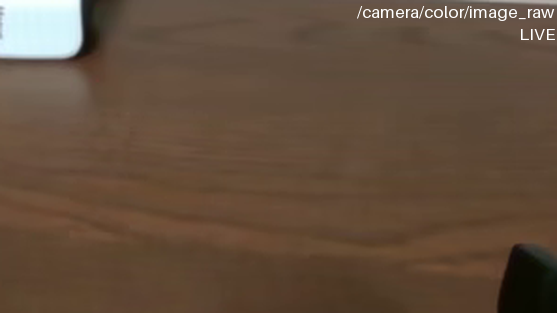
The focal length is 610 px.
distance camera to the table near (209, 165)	38.0 centimetres.
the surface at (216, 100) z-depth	43.8 centimetres.
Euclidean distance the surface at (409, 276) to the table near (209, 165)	13.2 centimetres.
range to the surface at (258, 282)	31.2 centimetres.
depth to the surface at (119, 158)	37.8 centimetres.
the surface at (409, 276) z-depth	32.4 centimetres.
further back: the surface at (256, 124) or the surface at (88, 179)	The surface at (256, 124).
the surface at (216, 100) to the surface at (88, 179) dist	11.8 centimetres.
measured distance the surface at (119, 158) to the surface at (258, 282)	12.6 centimetres.
